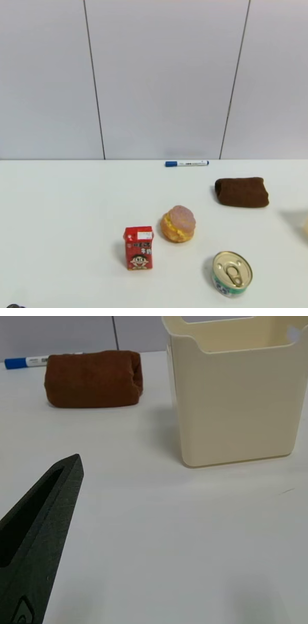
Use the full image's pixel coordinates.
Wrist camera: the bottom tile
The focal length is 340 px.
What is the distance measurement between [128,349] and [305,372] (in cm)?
42.0

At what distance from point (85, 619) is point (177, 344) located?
19.9cm

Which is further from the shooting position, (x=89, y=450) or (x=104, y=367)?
(x=104, y=367)

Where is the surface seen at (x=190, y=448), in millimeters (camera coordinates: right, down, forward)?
(34, -20, 306)

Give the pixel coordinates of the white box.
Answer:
(239,384)

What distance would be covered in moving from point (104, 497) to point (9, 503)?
0.281 feet

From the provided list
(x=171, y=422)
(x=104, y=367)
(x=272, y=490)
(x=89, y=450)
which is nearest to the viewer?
(x=272, y=490)

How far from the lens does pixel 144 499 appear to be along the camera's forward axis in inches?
11.56

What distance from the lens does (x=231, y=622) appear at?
0.194 m

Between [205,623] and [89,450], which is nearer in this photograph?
[205,623]

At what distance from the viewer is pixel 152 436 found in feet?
1.238

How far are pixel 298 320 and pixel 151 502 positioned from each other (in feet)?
0.669

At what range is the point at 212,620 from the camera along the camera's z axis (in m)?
0.197

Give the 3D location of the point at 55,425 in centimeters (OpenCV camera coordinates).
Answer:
(-11.9, -5.4, 42.3)

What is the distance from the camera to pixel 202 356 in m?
0.252

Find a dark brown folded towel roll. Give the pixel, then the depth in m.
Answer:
[94, 379], 0.428 m

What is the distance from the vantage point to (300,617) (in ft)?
0.624

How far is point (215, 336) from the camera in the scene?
1.095 ft

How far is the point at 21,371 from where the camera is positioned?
596mm
